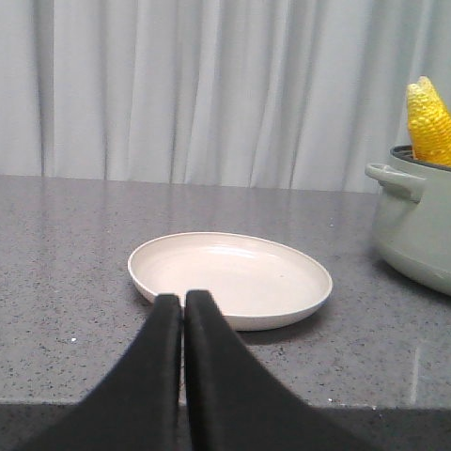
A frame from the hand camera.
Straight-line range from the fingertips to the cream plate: 14 in.
